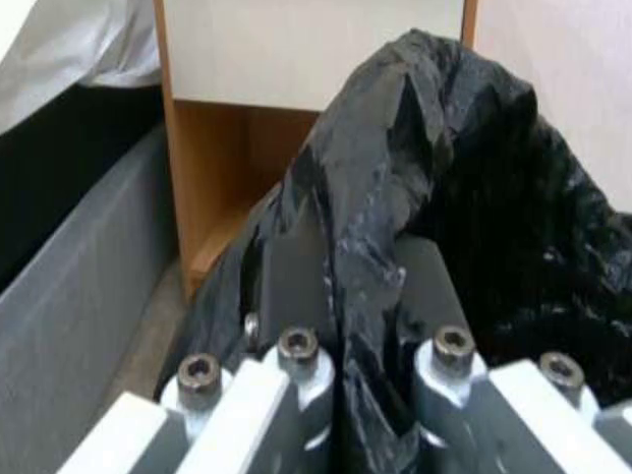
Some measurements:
Give an estimate of the distance between pixel x=323, y=320 and the black bag at x=365, y=272. I need it in inches. Answer in JSON.
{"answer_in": 0.6}

Length of the straight line joining pixel x=70, y=46 and pixel x=569, y=25? I need it in inches. Answer in JSON.
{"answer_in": 30.6}

Please tell me the depth of the black bag at x=365, y=272 as seen from the camera. I need it in inches. Answer in JSON.
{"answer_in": 4.1}

farther from camera: pixel x=569, y=25 or pixel x=250, y=391? Answer in JSON.
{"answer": "pixel x=569, y=25"}

Which is the more distant of pixel x=232, y=409 and pixel x=175, y=157? Answer in JSON.
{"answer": "pixel x=175, y=157"}

How far is pixel x=232, y=409 from pixel x=402, y=471? I need it in inches. Answer in JSON.
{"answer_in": 1.3}

